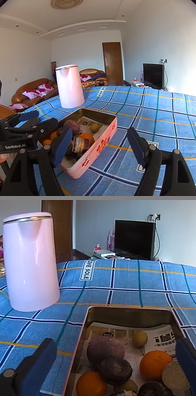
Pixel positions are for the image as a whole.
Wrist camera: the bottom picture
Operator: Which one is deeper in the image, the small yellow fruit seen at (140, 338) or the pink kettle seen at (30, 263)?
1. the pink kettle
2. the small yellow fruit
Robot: 1
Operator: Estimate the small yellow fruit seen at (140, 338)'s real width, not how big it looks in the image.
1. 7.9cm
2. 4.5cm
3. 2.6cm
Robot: 3
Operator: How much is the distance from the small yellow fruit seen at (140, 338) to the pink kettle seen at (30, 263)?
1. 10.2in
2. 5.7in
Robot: 1
